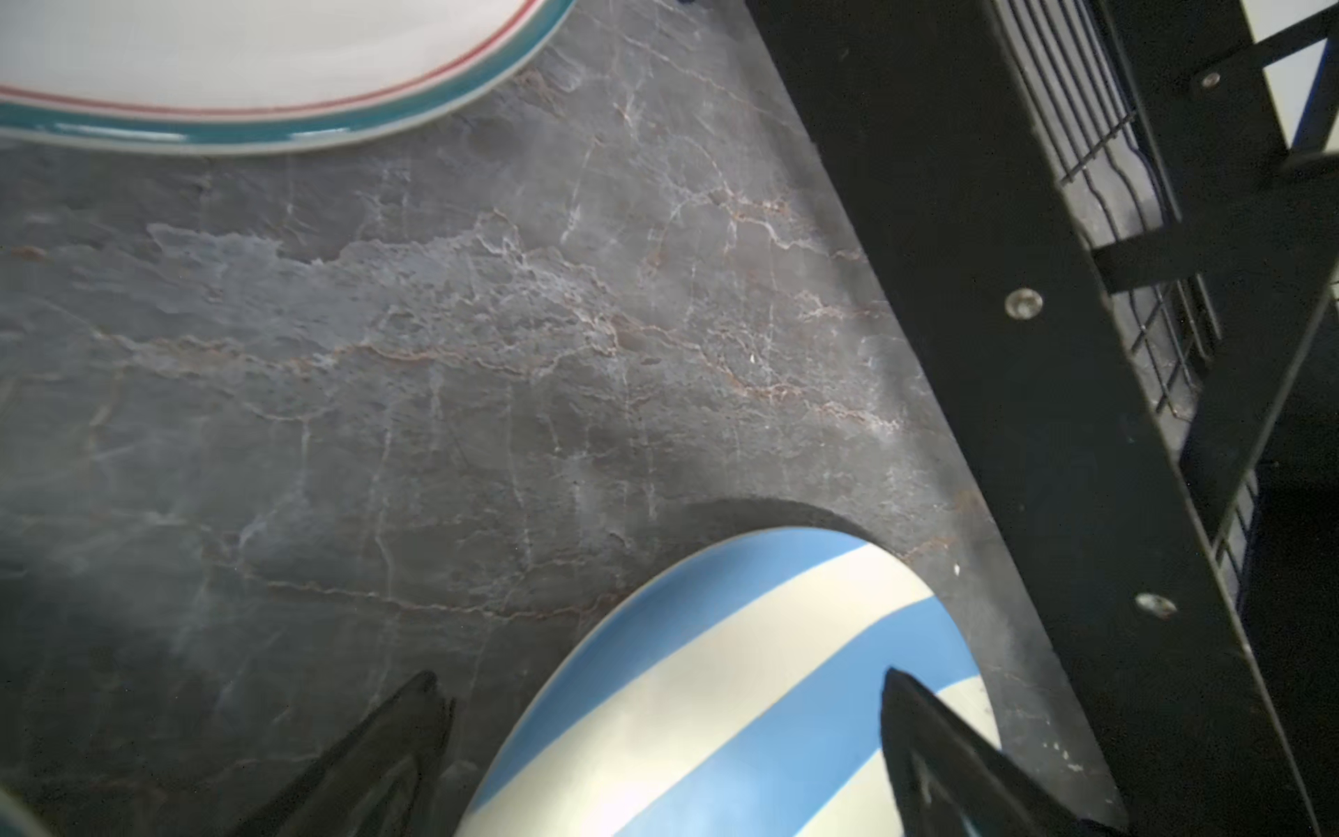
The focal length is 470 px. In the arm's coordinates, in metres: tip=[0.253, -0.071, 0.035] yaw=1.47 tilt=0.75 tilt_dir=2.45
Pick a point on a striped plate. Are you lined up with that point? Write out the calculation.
Striped plate: pixel (704, 719)
Going straight down, the gripper lands at: (613, 658)
Error right in the image ≈ 0.027 m
Error up in the image ≈ -0.019 m
Image right, in the arm's axes = (cos(yaw), sin(yaw)) = (cos(1.47), sin(1.47)) = (0.101, 0.995)
Image up, in the arm's axes = (-sin(yaw), cos(yaw)) = (-0.995, 0.101)
Move = error right × image right + error up × image up = 0.027 × (0.101, 0.995) + (-0.019) × (-0.995, 0.101) = (0.022, 0.025) m
Target = tip + move = (0.253, -0.071) + (0.022, 0.025) = (0.275, -0.046) m
Distance to move = √(0.022² + 0.025²) = 0.033 m
Lined up (within 0.02 m)? 0.033 ≥ 0.02, so no
